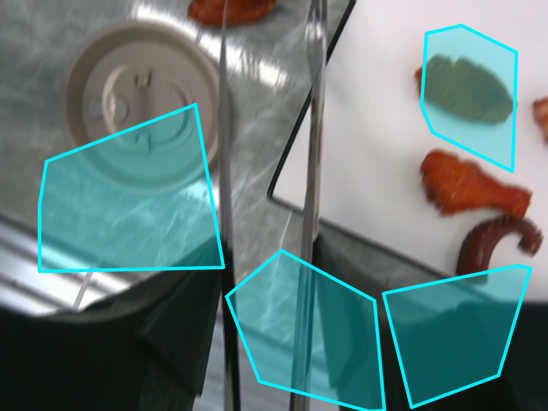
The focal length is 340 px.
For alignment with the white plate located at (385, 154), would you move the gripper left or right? right
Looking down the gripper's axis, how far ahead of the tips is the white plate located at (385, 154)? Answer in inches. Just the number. 3.5
